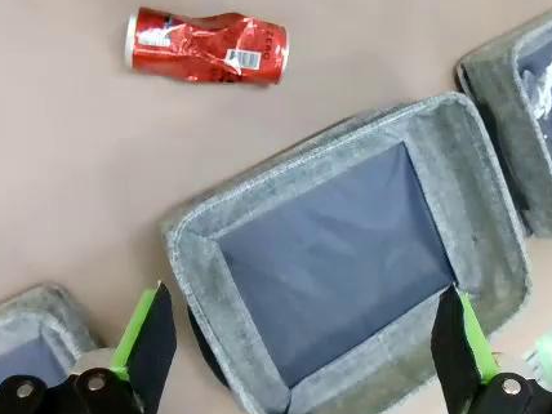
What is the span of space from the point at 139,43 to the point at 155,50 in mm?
15

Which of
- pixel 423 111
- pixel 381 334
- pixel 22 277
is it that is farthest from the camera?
pixel 381 334

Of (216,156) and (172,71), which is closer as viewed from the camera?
(172,71)

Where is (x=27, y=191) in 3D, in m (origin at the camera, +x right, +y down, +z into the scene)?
(-0.205, -0.011, 0.351)

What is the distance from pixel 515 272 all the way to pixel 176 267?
34.1 cm

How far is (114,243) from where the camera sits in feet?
1.247

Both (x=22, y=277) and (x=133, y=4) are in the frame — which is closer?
(x=22, y=277)

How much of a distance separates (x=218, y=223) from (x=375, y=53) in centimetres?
25.6

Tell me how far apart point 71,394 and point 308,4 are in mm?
448

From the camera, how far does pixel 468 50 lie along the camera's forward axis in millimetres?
550

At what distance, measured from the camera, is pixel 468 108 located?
1.400 feet

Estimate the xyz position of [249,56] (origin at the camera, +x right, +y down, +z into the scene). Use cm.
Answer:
(-2.2, -12.6, 37.8)

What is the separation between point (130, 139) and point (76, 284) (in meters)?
0.132

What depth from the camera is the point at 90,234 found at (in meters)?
0.372

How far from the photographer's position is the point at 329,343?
456 millimetres

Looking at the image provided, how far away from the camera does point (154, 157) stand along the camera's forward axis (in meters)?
0.394

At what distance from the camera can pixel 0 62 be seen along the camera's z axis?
0.337 meters

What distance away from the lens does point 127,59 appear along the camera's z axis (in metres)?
0.357

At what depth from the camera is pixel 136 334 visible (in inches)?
4.42

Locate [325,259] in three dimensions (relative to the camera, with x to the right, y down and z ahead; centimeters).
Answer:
(4.8, 5.2, 45.5)

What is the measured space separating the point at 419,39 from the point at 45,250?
1.513ft

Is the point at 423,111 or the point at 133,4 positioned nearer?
the point at 133,4

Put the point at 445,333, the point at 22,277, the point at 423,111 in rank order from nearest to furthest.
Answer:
1. the point at 445,333
2. the point at 22,277
3. the point at 423,111
